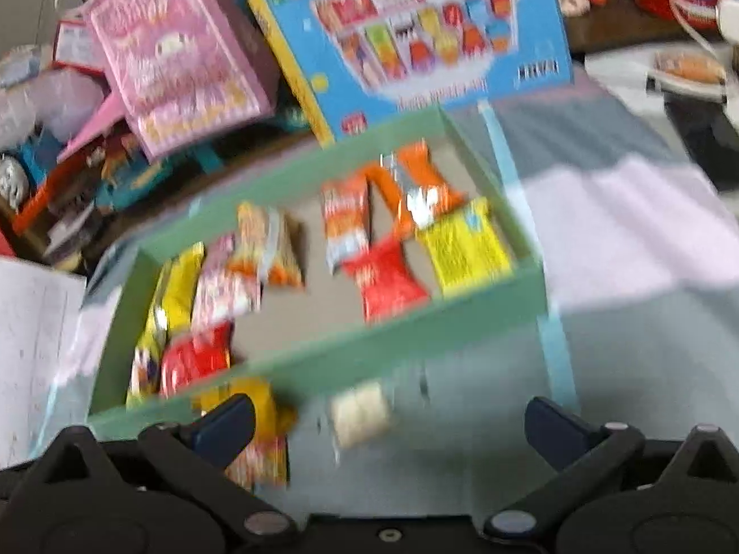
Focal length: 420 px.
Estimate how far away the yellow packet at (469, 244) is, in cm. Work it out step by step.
Real size ~ 5.1 cm
Edges: (431, 259), (496, 234)
Size in pixels = sqrt((496 - 431)**2 + (259 - 234)**2) = 70 px
Depth = focal length * real size / size in pixels = 420 * 5.1 / 70 = 30.6 cm
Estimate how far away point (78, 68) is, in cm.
62.9
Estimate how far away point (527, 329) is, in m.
0.259
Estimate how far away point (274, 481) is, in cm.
25.3
